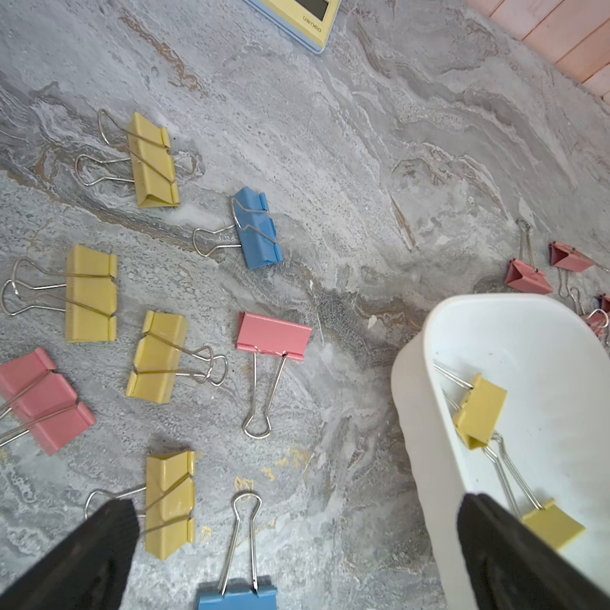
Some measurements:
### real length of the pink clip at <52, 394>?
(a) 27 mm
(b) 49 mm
(b) 49 mm

